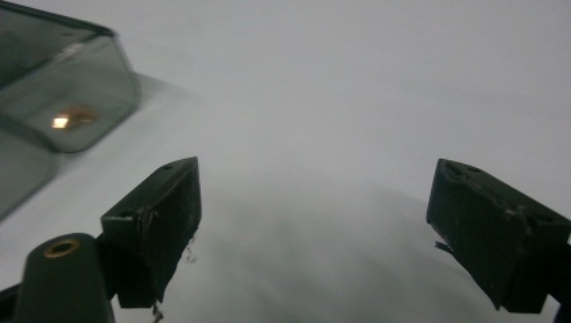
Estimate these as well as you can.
How far does the camera sit from the spot at pixel (201, 81) in millimetres?
Answer: 207mm
How far does the camera sit from the spot at pixel (552, 152) in millimetres?
Answer: 155mm
How far does the camera sit from the spot at pixel (562, 92) in millimetres?
Answer: 186mm
